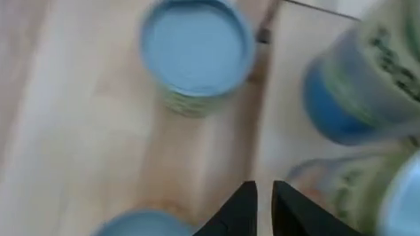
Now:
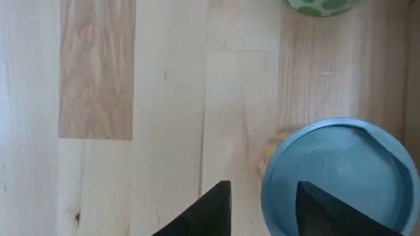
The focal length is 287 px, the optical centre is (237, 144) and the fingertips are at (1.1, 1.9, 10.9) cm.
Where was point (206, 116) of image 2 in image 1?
[72, 183]
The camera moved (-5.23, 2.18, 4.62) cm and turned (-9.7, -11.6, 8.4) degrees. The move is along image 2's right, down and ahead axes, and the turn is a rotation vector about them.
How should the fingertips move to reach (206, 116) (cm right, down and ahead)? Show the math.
In image 1: (72, 183)
Lens distortion: small
With the camera's turn undone = (72, 183) rotated by (9.7, 11.6, -8.4) degrees = (147, 150)
Parallax in x = 147 - 206 = -59 px
Pixels from centre = 147 - 237 = -90 px
Depth = (focal length · move right - pixels from centre · move ahead) / parallax = (287 · (-5.23) - (-90) · 4.62) / (-59) = (-1501.01 - (-415.8)) / (-59) = -1085.21 / (-59) = 18.4 cm
Right of the camera = (x - centre x) · depth / focal length = (206 - 237) · 18.4 / 287 = -2.0 cm
Down from the camera = (y - centre y) · depth / focal length = (116 - 144) · 18.4 / 287 = -1.8 cm
From the fingertips = (right, down, depth) - fingertips = (-2.0, -1.8, 18.4) - (1.1, 1.9, 10.9) = (-3.1, -3.7, 7.5) cm
Would closing now pinch that exact spot? no
